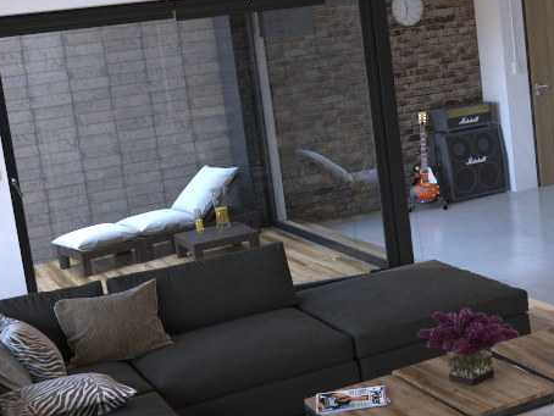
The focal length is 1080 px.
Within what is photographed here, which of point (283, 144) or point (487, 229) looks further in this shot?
point (487, 229)

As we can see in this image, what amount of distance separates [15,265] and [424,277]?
2.37 m

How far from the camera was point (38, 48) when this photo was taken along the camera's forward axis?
23.4 feet

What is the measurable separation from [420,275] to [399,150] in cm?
160

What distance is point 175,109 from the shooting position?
7256 millimetres

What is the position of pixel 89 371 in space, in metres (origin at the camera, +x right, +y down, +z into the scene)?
(-0.85, 0.75, 5.13)

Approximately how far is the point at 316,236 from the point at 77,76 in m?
1.90

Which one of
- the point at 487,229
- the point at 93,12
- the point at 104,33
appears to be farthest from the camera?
the point at 487,229

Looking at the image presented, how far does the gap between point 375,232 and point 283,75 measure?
1.26 meters

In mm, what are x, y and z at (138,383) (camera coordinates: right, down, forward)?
(-607, 779, 4929)

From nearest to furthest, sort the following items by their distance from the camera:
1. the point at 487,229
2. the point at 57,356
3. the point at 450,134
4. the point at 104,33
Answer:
the point at 57,356
the point at 104,33
the point at 487,229
the point at 450,134

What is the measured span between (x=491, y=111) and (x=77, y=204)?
505cm

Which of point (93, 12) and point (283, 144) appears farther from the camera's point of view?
point (283, 144)

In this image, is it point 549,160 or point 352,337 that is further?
point 549,160

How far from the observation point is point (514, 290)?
5.55 m

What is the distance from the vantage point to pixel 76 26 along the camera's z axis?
21.2 feet

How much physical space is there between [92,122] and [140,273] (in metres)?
1.91

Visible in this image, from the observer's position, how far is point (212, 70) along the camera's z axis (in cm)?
723

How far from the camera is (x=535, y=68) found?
10.8 m

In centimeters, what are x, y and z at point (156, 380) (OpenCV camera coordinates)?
(-53, 77, 500)

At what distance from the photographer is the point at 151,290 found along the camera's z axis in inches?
217

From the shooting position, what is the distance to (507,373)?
14.4ft

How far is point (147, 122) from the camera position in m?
7.26
